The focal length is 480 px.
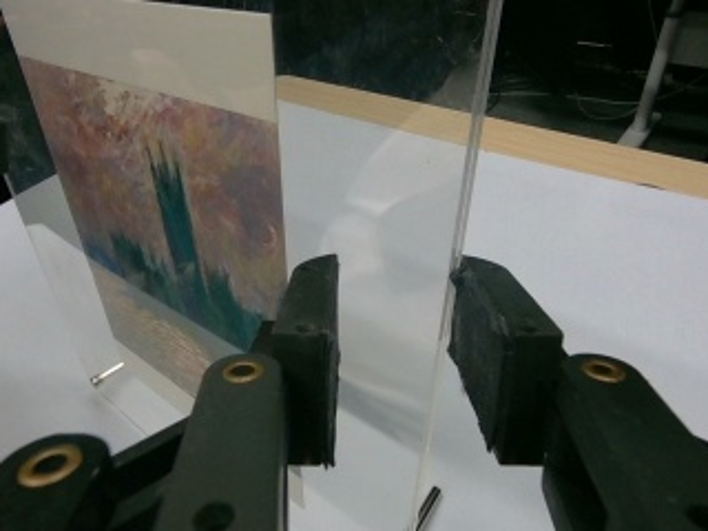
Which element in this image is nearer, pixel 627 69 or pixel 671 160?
pixel 671 160

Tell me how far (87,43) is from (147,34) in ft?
0.133

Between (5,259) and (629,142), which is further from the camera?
(629,142)

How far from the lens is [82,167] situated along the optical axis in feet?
0.615

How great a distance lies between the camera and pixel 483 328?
81 mm

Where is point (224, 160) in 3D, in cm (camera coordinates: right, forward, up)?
(-3.4, 12.5, 2.7)

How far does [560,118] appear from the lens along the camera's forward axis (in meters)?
1.747

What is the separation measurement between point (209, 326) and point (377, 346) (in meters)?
0.096

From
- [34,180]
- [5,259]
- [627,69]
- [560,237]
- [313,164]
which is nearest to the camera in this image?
[313,164]

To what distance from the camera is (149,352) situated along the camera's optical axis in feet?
0.751

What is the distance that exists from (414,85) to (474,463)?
0.235 metres

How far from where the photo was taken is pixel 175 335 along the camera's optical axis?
0.203m

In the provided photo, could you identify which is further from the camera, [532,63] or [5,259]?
[532,63]

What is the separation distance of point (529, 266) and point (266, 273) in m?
0.274

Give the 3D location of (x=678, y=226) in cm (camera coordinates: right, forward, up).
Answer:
(25.0, 36.8, 3.0)

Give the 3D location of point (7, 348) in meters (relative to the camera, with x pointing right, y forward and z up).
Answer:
(-0.263, 0.363, -0.063)

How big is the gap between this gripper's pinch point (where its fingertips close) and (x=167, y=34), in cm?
8.3

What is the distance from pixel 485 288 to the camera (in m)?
0.085

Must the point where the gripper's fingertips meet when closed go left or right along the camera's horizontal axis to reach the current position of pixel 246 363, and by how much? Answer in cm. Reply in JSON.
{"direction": "left", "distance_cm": 2.5}

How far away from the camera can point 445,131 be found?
81 millimetres

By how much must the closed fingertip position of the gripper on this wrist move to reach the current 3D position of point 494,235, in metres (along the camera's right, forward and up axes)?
(0.105, 0.278, 0.031)

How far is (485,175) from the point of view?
1.470 ft

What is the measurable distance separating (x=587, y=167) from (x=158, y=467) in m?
0.498

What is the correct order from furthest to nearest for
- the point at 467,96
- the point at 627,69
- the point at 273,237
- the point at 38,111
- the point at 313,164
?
1. the point at 627,69
2. the point at 38,111
3. the point at 273,237
4. the point at 313,164
5. the point at 467,96

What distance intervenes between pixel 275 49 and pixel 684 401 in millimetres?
296

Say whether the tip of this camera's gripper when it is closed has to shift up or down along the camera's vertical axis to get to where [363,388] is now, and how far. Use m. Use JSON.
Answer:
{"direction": "down", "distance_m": 0.023}

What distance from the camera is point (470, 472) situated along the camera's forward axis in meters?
0.258
